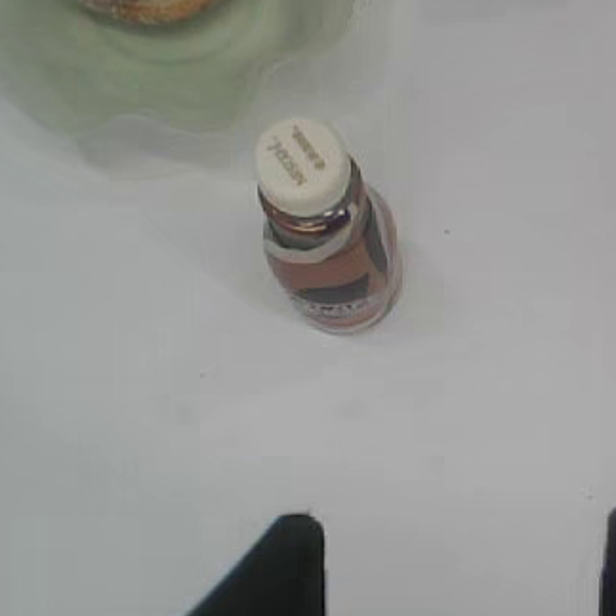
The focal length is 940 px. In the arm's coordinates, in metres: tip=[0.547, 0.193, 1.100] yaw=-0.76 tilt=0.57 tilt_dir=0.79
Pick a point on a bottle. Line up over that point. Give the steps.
Bottle: at (332, 235)
Going straight down, the gripper lands at: (444, 542)
Gap right in the image: about -0.043 m
Gap up in the image: about 0.114 m
Image right, in the arm's axes = (cos(yaw), sin(yaw)) = (cos(-0.76), sin(-0.76)) = (0.725, -0.689)
Image up, in the arm's axes = (-sin(yaw), cos(yaw)) = (0.689, 0.725)
Move = gap right * image right + gap up * image up = -0.043 * (0.725, -0.689) + 0.114 * (0.689, 0.725) = (0.047, 0.112) m
Target = tip + move = (0.547, 0.193) + (0.047, 0.112) = (0.594, 0.305) m
Length of the move = sqrt(0.047^2 + 0.112^2) = 0.121 m
Lined up to begin with (within 0.02 m)? 0.121 >= 0.02, so no
